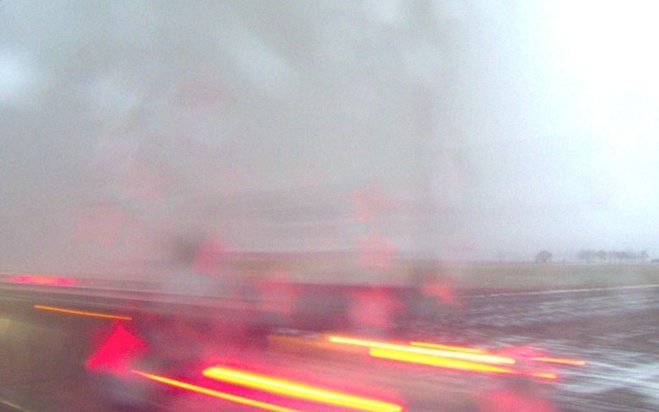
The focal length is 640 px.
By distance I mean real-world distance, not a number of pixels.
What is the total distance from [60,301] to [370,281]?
321 cm

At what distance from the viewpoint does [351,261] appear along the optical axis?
271cm

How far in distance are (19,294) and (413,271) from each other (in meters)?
4.34

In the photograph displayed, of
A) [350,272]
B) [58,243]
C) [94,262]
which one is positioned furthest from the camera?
[58,243]

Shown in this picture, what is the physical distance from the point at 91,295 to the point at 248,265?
1880 mm

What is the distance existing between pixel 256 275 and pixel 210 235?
43 centimetres

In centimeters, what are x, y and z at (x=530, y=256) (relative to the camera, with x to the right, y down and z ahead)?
(68, 17, 210)

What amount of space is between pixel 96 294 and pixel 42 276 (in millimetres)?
884

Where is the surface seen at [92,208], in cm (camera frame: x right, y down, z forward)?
(-164, 3, 476)

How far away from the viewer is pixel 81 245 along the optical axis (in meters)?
4.69

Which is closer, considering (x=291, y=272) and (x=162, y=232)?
(x=291, y=272)

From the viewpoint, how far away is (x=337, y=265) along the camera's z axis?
2.88 meters

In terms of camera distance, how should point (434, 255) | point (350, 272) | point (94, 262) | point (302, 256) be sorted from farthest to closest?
point (94, 262)
point (302, 256)
point (350, 272)
point (434, 255)

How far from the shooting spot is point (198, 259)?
3.55 metres

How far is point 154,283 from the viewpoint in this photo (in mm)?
3888

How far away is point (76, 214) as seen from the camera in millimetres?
4978

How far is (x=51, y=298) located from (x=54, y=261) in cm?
28

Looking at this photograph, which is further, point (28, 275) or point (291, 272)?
point (28, 275)

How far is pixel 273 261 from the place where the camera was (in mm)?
3109

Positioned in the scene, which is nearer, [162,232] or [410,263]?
[410,263]

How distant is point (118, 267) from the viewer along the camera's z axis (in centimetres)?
426

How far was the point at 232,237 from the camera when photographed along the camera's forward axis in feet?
11.0

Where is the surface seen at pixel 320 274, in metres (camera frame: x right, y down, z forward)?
(-0.04, 0.30, 2.88)
